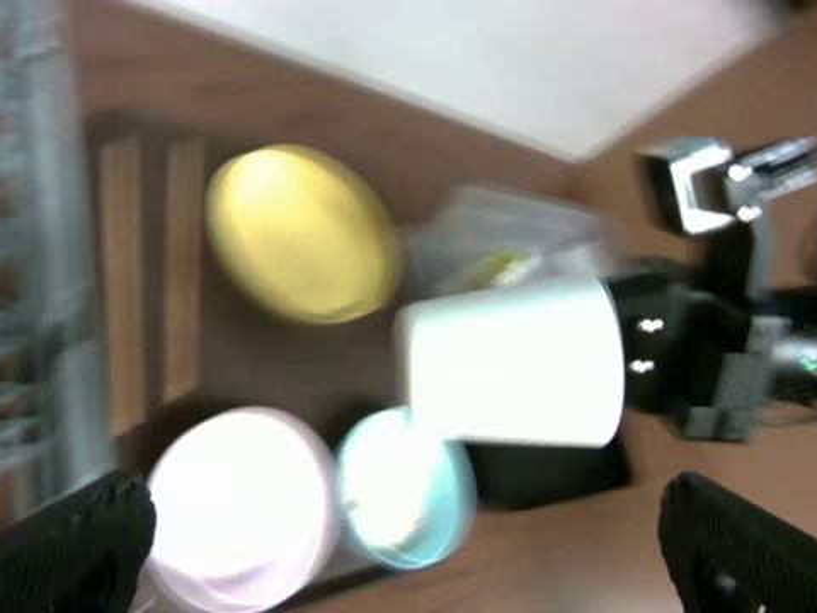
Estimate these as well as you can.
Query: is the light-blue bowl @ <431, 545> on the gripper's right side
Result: yes
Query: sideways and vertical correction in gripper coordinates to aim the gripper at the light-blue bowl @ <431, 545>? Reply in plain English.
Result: You'd move 2.7 centimeters to the right and 30.1 centimeters down.
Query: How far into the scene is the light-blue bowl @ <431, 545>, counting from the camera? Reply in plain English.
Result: Estimated at 45.1 centimeters.
